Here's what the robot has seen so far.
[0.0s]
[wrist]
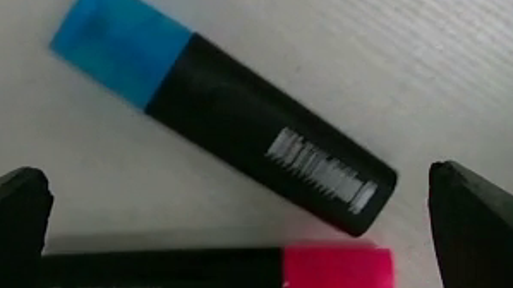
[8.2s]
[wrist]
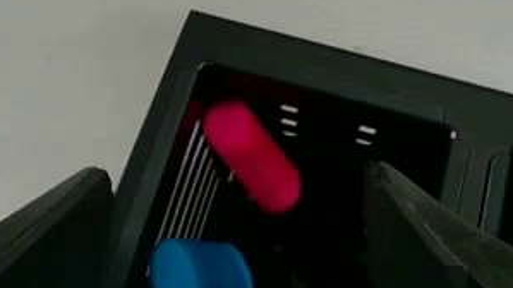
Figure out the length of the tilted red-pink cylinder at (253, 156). 40 mm
